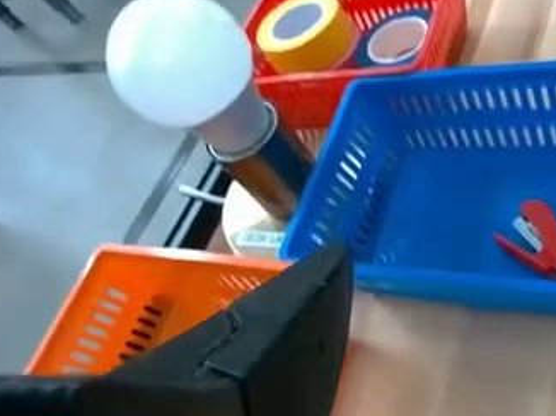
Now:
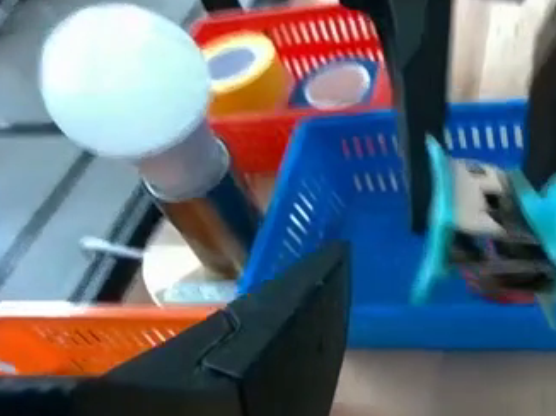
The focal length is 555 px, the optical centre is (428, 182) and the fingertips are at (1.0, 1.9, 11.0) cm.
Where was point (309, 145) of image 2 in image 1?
[357, 106]
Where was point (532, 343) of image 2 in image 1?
[554, 310]
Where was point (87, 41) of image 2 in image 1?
[144, 27]
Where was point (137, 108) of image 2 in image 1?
[183, 85]
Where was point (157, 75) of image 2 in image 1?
[200, 57]
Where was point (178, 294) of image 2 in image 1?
[248, 238]
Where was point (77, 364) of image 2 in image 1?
[174, 294]
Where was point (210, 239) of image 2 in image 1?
[270, 192]
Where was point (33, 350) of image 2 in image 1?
[137, 282]
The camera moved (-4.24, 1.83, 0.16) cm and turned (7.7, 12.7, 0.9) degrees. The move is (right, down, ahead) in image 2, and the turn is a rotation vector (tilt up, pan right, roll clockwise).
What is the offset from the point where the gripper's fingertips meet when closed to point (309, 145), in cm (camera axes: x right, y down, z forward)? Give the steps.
Same point in image 1: (357, 106)
Lens distortion: small
With the camera's turn undone = (357, 106) rotated by (-7.7, -12.7, -0.9) degrees = (227, 181)
Parallax in x = 227 - 309 = -82 px
Pixels from centre = 227 - 428 = -201 px
Depth = (focal length * move right - pixels from centre * move ahead) / parallax = (555 * (-4.24) - (-201) * 0.16) / (-82) = (-2353.2 - (-32.16)) / (-82) = -2321.04 / (-82) = 28.3 cm
Right of the camera = (x - centre x) * depth / focal length = (309 - 428) * 28.3 / 555 = -6.1 cm
Down from the camera = (y - centre y) * depth / focal length = (145 - 182) * 28.3 / 555 = -1.9 cm
From the fingertips = (right, down, depth) - fingertips = (-6.1, -1.9, 28.3) - (1.0, 1.9, 11.0) = (-7.1, -3.8, 17.3) cm
Between the fingers? no
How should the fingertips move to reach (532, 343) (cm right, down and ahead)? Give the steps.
Same point in image 1: (554, 310)
Lens distortion: small
With the camera's turn undone = (554, 310) rotated by (-7.7, -12.7, -0.9) degrees = (434, 386)
Parallax in x = 434 - 532 = -98 px
Pixels from centre = 434 - 428 = 6 px
Depth = (focal length * move right - pixels from centre * move ahead) / parallax = (555 * (-4.24) - 6 * 0.16) / (-98) = (-2353.2 - 0.96) / (-98) = -2354.16 / (-98) = 24.0 cm
Right of the camera = (x - centre x) * depth / focal length = (532 - 428) * 24.0 / 555 = 4.5 cm
Down from the camera = (y - centre y) * depth / focal length = (343 - 182) * 24.0 / 555 = 7.0 cm
From the fingertips = (right, down, depth) - fingertips = (4.5, 7.0, 24.0) - (1.0, 1.9, 11.0) = (3.5, 5.1, 13.0) cm
Between the fingers? no
